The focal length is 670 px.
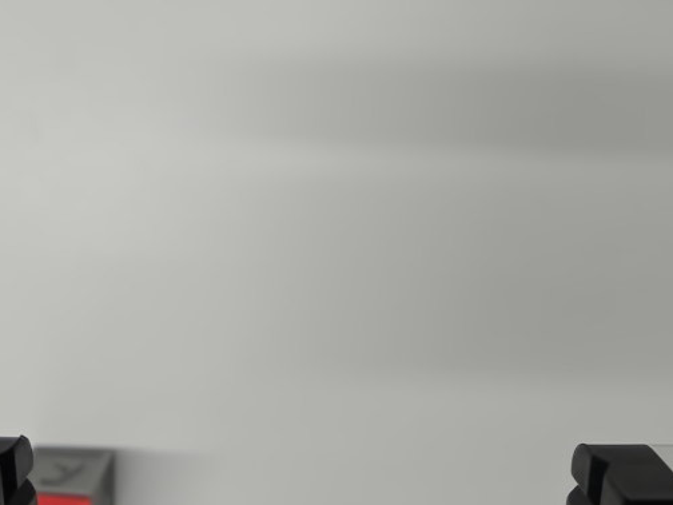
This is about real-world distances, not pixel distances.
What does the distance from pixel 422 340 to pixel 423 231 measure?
7.4 centimetres

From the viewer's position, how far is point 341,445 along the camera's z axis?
1.532ft

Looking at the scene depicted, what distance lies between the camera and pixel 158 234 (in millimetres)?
429

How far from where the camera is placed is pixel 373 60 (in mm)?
414

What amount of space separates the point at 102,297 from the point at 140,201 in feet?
0.226

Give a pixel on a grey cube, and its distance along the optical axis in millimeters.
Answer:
[79, 473], 426 millimeters

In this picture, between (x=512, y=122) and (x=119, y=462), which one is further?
(x=119, y=462)

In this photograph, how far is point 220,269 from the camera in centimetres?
43.6

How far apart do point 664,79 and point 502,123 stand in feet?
0.329

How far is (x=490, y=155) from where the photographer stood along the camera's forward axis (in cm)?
43.0

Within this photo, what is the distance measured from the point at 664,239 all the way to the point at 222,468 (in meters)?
0.333

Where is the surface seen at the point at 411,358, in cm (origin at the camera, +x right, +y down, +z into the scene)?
(5.1, 7.2, 45.7)

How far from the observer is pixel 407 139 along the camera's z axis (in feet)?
1.396

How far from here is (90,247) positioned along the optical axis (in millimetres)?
428

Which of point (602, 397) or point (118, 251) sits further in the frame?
point (602, 397)

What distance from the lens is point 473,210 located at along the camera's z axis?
1.435 feet

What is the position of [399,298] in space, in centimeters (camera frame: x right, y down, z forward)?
(4.2, 3.1, 44.7)
